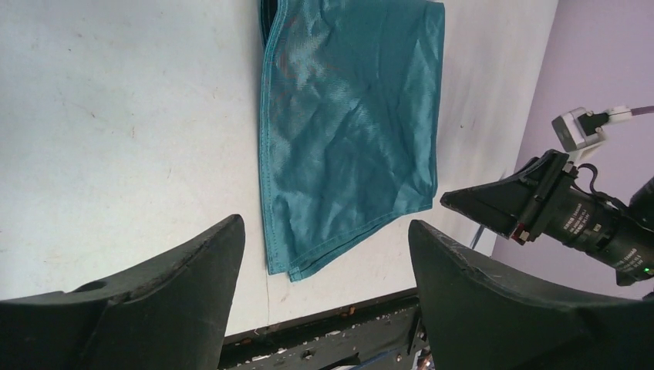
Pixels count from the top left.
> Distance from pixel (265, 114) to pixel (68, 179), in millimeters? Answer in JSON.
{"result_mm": 121}
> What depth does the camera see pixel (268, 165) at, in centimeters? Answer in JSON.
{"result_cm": 24.7}
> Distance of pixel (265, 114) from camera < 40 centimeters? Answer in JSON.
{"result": true}
